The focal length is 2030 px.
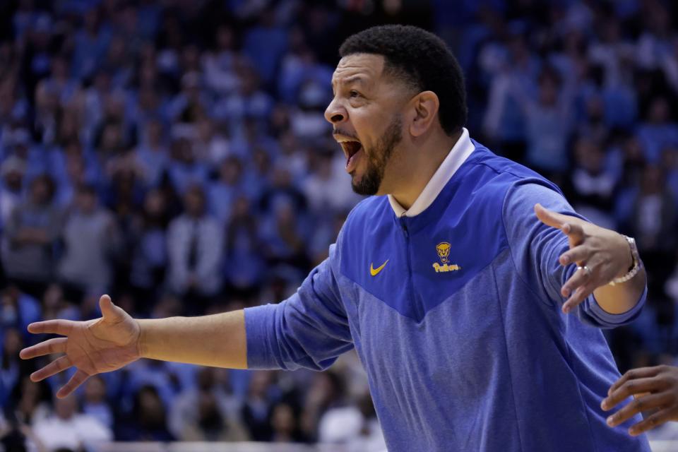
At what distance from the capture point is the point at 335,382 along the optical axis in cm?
1761

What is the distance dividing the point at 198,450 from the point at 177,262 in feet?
17.7

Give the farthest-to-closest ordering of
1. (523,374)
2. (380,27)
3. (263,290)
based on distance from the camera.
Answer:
(263,290)
(380,27)
(523,374)

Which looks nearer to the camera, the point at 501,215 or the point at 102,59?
the point at 501,215

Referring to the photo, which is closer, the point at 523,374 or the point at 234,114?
the point at 523,374

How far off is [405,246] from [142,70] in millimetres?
17613

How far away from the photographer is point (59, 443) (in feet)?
50.3

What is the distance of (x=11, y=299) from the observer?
18391 mm

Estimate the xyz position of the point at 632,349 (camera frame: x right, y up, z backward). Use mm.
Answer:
(2700, -1134, -18641)

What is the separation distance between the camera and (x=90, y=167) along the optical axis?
21703 millimetres

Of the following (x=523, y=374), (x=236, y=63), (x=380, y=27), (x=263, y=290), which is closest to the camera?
(x=523, y=374)

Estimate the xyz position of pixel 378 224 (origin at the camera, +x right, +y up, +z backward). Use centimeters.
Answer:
(14, 0, -721)

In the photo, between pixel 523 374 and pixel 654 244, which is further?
pixel 654 244

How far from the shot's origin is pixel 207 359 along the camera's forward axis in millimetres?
7508

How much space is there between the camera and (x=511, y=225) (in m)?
6.01

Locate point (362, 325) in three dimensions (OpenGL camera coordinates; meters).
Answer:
(0.08, -0.34, -7.04)

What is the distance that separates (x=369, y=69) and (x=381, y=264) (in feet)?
2.24

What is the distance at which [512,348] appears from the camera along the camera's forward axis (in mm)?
5969

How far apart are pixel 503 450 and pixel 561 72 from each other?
17699 millimetres

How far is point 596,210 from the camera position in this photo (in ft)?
68.5

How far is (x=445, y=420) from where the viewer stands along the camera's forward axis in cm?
632

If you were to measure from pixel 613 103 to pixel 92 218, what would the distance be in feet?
21.4

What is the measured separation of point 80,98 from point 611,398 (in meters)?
18.4
